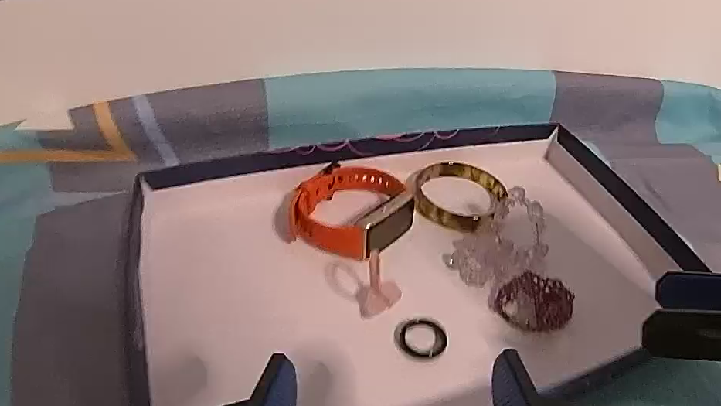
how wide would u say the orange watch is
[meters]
Roughly 0.068 m.
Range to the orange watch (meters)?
Roughly 0.245 m.
